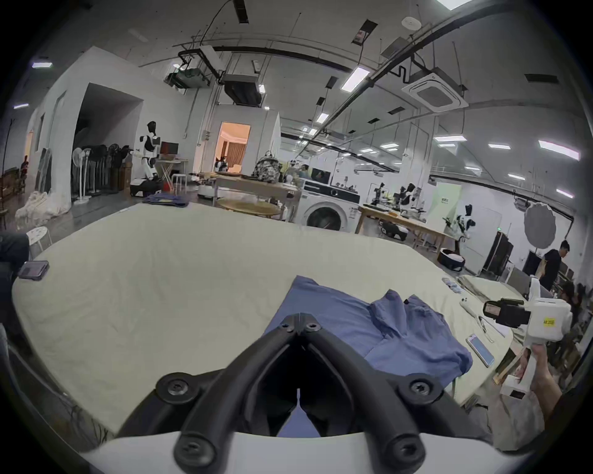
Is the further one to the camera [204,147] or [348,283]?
[204,147]

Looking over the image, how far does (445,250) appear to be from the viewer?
321.8 cm

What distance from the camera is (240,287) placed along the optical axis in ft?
1.453

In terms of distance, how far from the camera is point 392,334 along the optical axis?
1.217 feet

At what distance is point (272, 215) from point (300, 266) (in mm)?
1251

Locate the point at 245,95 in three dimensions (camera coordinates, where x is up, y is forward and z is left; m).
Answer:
(4.530, 4.280, 1.640)

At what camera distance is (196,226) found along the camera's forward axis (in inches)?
28.05

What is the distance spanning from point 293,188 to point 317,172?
21.566 feet

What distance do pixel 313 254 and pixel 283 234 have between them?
22.6 cm

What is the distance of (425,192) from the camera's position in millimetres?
5877

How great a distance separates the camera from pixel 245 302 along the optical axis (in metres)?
0.399

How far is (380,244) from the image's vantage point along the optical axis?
1.176m

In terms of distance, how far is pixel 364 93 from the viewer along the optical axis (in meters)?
5.492

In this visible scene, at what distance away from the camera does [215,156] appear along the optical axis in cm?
556.7

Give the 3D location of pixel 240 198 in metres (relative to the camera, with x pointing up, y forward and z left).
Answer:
(0.468, 2.034, 0.687)

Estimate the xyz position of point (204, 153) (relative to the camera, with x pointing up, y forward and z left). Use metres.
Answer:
(3.079, 5.423, 3.376)

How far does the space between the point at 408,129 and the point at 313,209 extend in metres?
7.751

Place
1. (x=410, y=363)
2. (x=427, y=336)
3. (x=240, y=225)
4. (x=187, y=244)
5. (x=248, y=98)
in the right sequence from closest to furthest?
(x=410, y=363)
(x=427, y=336)
(x=187, y=244)
(x=240, y=225)
(x=248, y=98)

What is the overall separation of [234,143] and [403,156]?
6908 mm

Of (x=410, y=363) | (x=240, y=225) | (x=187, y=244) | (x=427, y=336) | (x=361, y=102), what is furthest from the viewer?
(x=361, y=102)

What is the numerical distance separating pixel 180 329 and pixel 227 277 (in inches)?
8.32

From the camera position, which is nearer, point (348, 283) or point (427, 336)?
point (427, 336)

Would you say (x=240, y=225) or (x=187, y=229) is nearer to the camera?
(x=187, y=229)
